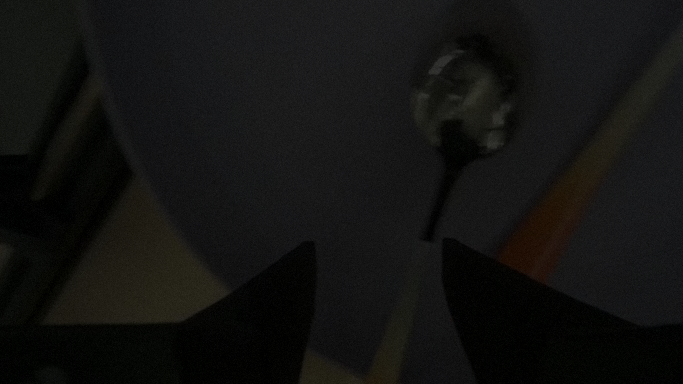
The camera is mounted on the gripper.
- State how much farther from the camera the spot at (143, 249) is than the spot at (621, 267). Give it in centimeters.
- Close to 5.2 centimeters.
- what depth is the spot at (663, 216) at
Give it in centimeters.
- The camera is 11.5 centimeters from the spot at (663, 216).
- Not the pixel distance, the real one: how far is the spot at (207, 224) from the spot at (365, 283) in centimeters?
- The distance is about 7.1 centimeters.
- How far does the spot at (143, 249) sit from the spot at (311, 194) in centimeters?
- About 9.6 centimeters apart.
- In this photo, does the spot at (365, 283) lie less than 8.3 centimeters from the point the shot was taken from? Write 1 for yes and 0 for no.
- 0
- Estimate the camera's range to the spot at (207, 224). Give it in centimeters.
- 14.3 centimeters from the camera.
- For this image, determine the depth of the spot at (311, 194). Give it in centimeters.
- About 14.7 centimeters from the camera.
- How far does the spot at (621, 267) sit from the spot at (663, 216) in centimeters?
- ~2.2 centimeters
